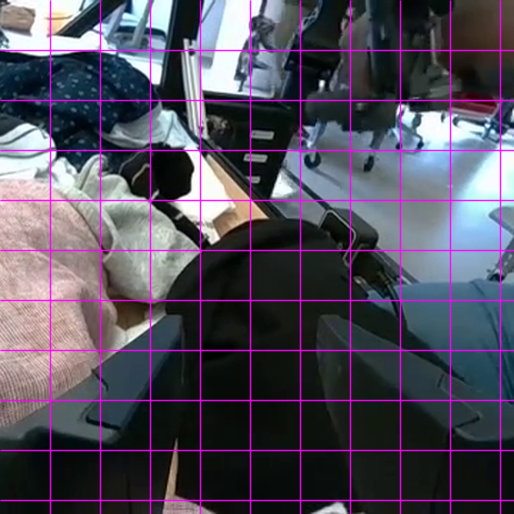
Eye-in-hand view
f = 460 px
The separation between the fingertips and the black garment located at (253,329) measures 0.12 m.
